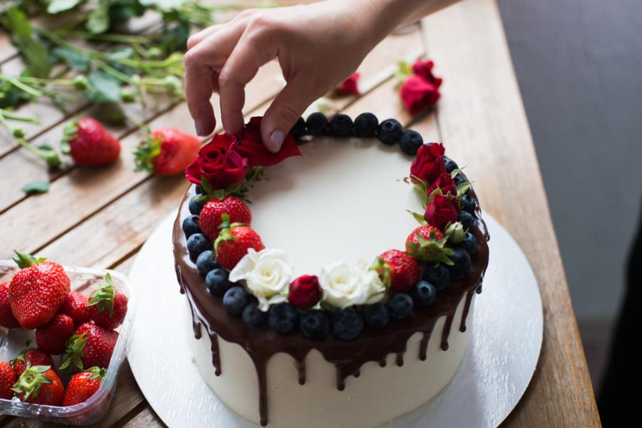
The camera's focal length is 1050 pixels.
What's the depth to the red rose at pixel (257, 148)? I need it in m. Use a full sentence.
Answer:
The red rose at pixel (257, 148) has a depth from the camera of 0.71 m.
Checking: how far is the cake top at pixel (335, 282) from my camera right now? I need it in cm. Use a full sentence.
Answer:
Relative to the camera, the cake top at pixel (335, 282) sits at a depth of 62 cm.
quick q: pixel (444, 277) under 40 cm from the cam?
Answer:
No.
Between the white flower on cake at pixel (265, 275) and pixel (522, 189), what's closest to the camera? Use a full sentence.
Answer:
Looking at the white flower on cake at pixel (265, 275) and pixel (522, 189), the camera sits closer to the white flower on cake at pixel (265, 275).
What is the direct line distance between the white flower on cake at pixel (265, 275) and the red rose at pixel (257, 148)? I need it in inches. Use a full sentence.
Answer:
The vector from the white flower on cake at pixel (265, 275) to the red rose at pixel (257, 148) has a length of 5 in.
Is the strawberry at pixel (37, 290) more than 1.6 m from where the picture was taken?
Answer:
No.
